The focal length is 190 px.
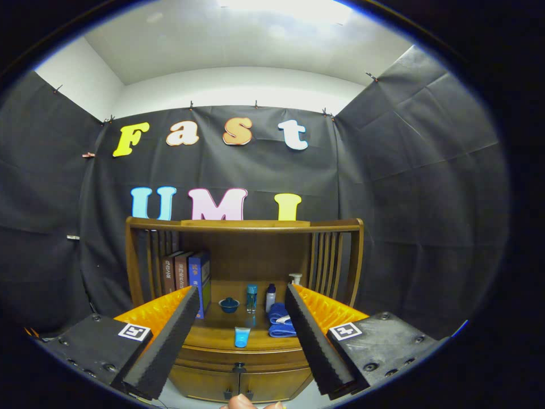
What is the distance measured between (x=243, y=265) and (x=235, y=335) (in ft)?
1.07

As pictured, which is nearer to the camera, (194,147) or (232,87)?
(194,147)

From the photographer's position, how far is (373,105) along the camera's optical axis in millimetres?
920

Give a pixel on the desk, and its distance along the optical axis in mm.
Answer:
(216,335), 391 mm

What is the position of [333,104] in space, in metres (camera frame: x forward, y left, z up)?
(1.543, -0.658, 1.146)

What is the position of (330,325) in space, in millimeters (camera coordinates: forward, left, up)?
(78, -36, -75)

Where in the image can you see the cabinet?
[239,363]

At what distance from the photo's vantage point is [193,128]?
3.751 feet

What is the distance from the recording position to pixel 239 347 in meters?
0.34

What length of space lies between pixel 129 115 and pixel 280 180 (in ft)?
4.90

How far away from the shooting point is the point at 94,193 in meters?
0.86

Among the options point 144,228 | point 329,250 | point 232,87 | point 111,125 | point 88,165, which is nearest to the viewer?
point 144,228

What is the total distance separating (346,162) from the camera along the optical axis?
1.22 m

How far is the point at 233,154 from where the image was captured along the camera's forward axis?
114.0 centimetres

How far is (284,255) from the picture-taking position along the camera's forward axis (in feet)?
2.30

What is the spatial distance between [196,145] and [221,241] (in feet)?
2.66

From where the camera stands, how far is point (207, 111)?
1.21 metres

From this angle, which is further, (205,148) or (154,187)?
(205,148)

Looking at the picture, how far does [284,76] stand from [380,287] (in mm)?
2245
